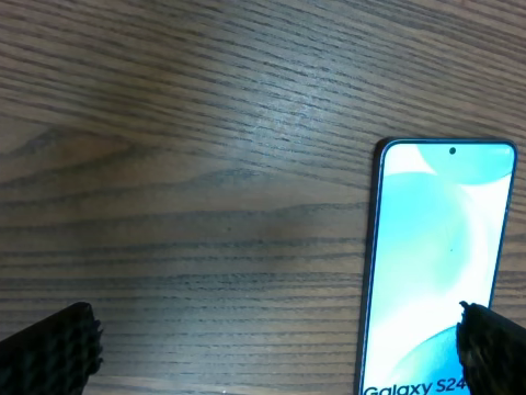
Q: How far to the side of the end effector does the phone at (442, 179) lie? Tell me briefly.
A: My estimate is 86 mm right.
